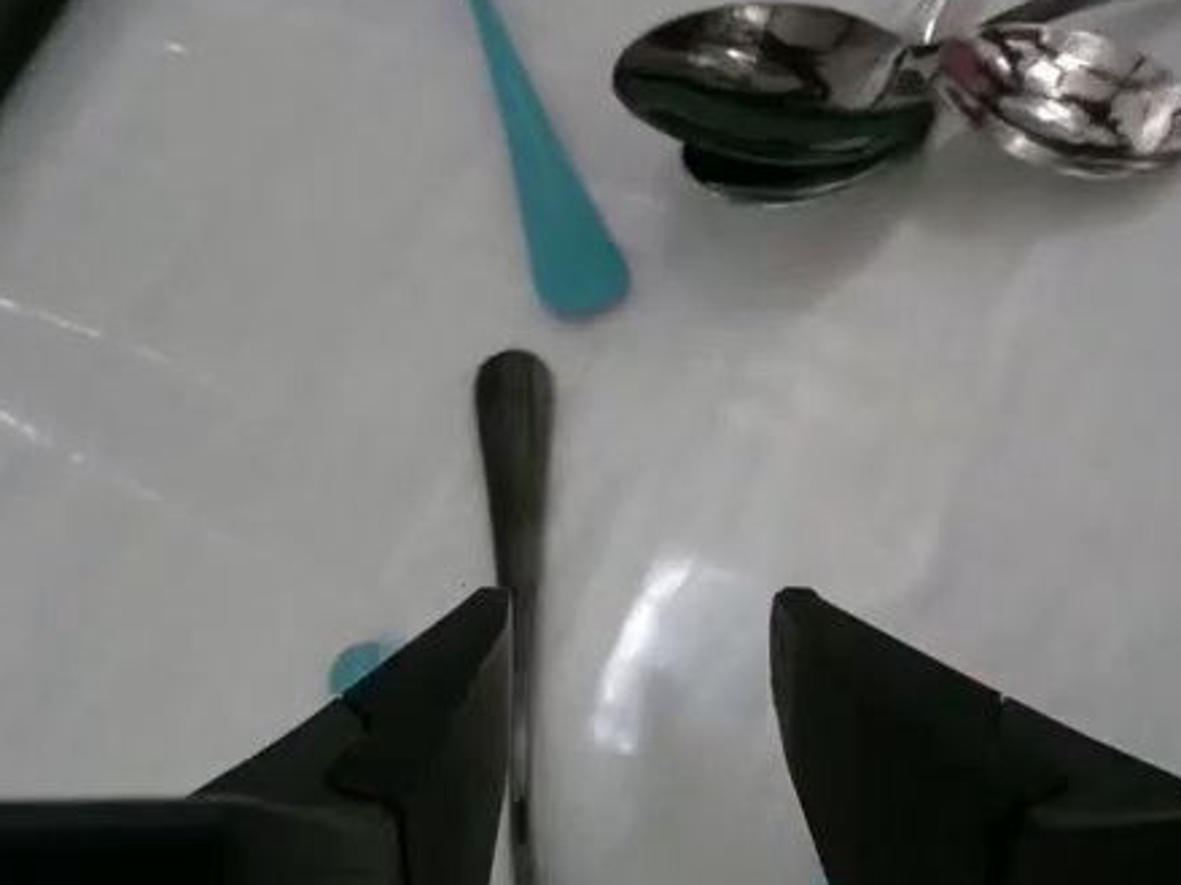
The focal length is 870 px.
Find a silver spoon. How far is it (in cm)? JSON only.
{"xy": [776, 82], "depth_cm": 15.8}
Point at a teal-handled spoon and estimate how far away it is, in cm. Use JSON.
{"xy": [579, 264], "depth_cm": 19.2}
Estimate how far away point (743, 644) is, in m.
0.16
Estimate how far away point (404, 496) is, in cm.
18.8
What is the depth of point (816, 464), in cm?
17.0
